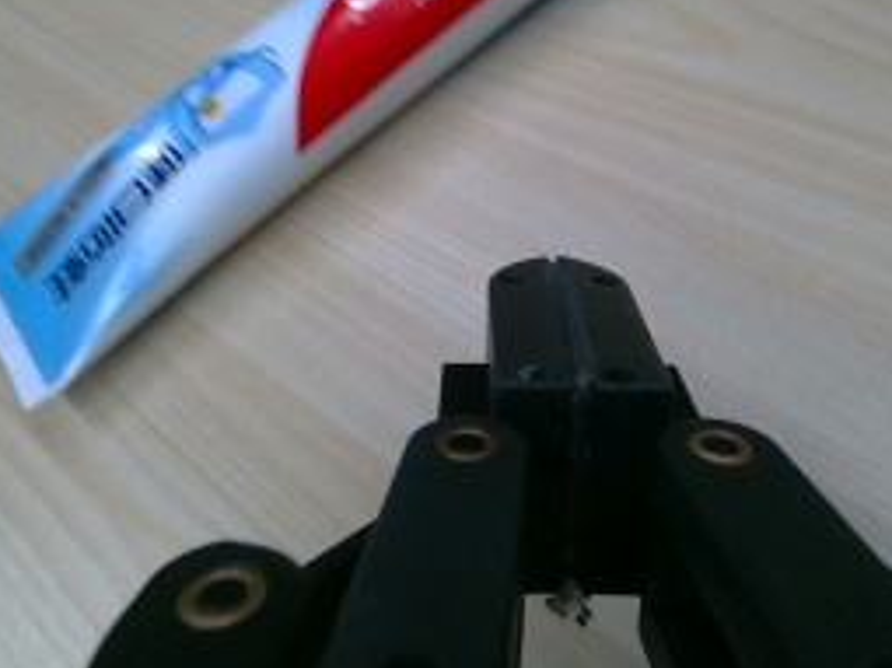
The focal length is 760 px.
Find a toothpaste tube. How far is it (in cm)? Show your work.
Position in the image: (64, 274)
Opposite edges: (262, 25), (351, 146)
Apparent size = √((351 − 262)² + (146 − 25)²) = 150 px
Actual size ≈ 3.5 cm
Distance = focal length × actual size ÷ apparent size = 760 × 3.5 ÷ 150 = 17.7 cm
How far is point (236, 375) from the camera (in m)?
0.160
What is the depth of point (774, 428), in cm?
13.9
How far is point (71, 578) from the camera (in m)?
0.141
